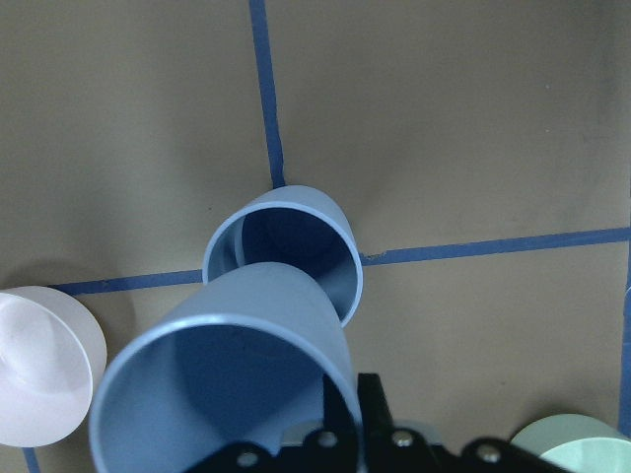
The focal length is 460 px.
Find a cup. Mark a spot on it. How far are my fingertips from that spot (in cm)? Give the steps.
Where the fingertips would meet: at (351, 401), depth ~ 16.0 cm
Cup: at (53, 354), depth ~ 35.6 cm
Forward = object depth - fingertip depth = 35.6 - 16.0 = 19.6 cm
Right of the fingertips ~ -21.7 cm
Down from the fingertips ~ 3.4 cm
Straight-line distance = sqrt(forward**2 + right**2 + down**2) = sqrt(19.6**2 + (-21.7)**2 + 3.4**2) = 29.4 cm
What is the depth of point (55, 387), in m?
0.364
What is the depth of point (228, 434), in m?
0.189
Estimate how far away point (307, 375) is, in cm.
22.1
